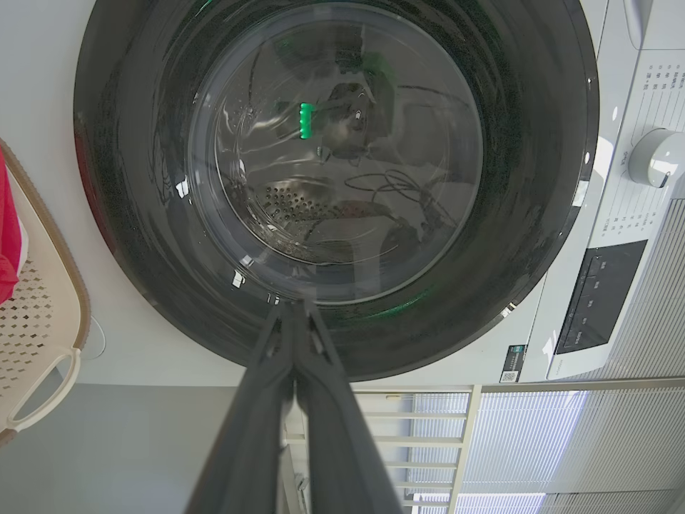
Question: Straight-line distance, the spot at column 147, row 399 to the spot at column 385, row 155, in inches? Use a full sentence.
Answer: The direct distance between the spot at column 147, row 399 and the spot at column 385, row 155 works out to 29.1 inches.

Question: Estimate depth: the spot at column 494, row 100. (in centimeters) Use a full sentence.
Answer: Relative to the camera, the spot at column 494, row 100 sits at a depth of 29.8 centimeters.

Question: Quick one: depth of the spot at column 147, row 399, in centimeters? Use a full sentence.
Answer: The spot at column 147, row 399 lies at roughly 72.8 centimeters from the camera.

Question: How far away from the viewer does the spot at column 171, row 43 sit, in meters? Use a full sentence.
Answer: The depth of the spot at column 171, row 43 is 0.255 meters.

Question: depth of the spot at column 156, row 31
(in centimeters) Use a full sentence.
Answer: In this image, the depth of the spot at column 156, row 31 is roughly 24.7 centimeters.

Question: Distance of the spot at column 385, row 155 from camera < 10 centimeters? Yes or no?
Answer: no

